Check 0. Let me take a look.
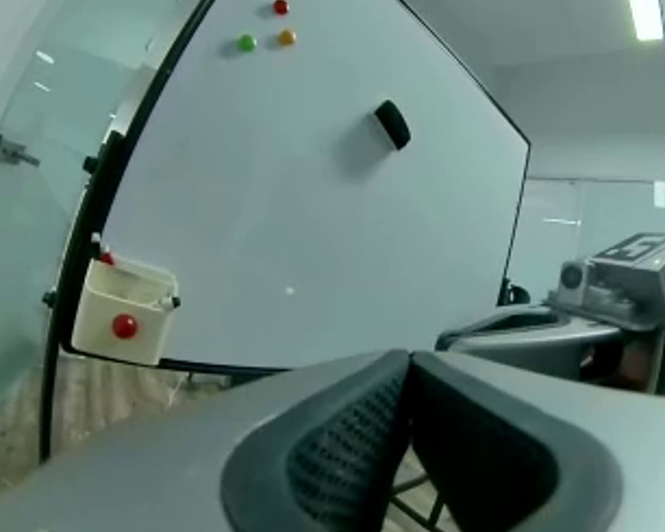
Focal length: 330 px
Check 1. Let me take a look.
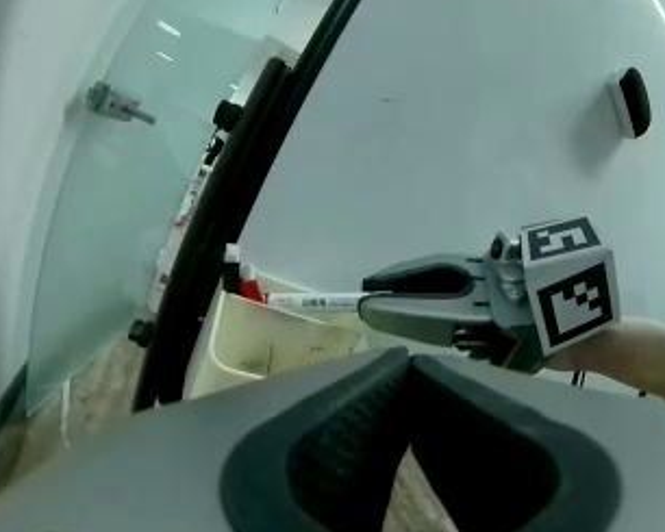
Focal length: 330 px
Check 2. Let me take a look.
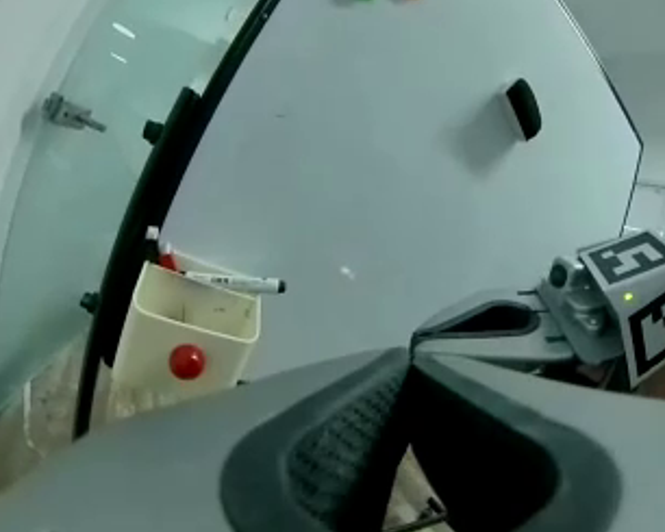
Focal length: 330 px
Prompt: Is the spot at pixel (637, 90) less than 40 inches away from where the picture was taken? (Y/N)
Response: N

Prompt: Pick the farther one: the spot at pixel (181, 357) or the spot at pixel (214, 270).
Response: the spot at pixel (214, 270)

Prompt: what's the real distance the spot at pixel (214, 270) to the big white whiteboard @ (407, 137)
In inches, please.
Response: roughly 11.9 inches

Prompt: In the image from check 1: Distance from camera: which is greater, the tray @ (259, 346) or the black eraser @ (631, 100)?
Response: the black eraser

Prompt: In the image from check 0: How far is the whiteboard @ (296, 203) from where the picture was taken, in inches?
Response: roughly 23.9 inches

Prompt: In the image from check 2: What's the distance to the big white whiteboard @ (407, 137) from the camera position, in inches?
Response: roughly 16.6 inches

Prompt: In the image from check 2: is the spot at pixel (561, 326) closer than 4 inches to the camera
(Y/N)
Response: N

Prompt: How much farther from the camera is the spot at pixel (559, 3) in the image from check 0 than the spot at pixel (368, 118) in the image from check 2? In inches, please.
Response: 56.8 inches

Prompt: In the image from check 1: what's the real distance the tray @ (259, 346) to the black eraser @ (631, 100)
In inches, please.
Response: roughly 22.5 inches

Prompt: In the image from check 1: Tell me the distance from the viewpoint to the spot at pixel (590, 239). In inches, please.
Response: roughly 7.1 inches

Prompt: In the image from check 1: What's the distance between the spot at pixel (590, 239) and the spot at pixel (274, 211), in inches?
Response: roughly 9.6 inches

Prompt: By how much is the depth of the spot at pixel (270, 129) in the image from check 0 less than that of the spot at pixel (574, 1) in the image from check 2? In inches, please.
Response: 49.6 inches

